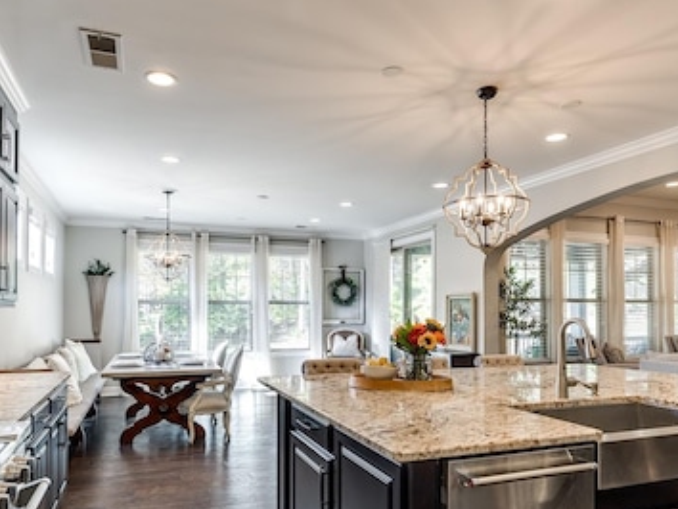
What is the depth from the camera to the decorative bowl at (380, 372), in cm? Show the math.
Edges: (359, 371), (397, 371)
Real span across the view ≈ 20.5 cm
Span in the image = 397 - 359 = 38 px
Focal length ≈ 520 px
Distance = focal length · real span / span in the image = 520 · 20.5 / 38 = 280.5 cm
